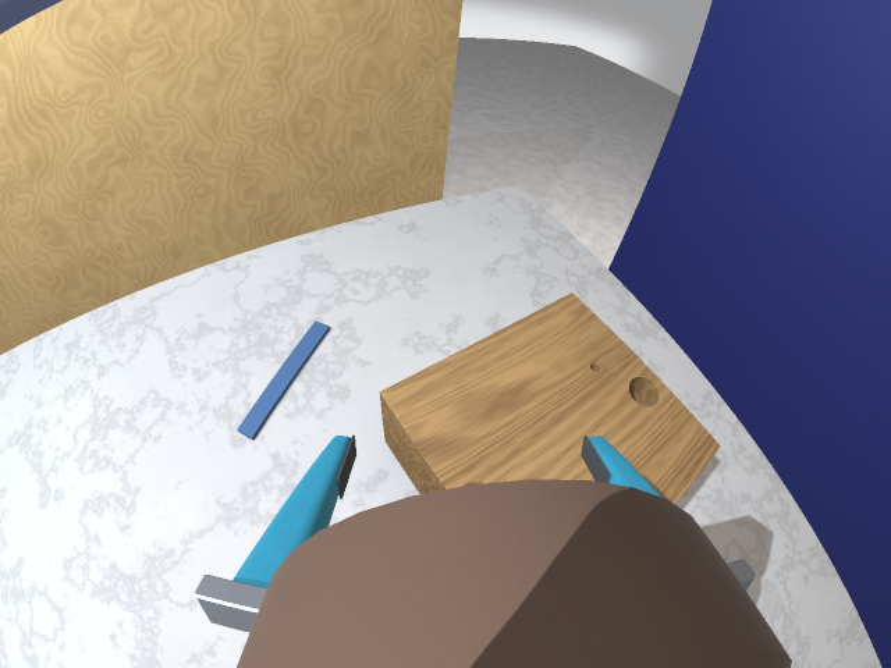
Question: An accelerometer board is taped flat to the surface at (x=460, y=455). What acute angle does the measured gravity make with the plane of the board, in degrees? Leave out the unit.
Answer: 90

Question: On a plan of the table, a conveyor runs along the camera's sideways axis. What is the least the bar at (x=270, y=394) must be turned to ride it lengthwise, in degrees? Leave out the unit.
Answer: 69

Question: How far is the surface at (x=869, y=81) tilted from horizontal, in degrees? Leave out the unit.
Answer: 90

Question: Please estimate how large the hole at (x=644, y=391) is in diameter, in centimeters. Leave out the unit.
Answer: 2.1

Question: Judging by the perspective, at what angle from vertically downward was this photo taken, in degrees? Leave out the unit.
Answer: 39

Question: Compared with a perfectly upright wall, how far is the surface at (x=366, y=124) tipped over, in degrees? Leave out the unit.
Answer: 0

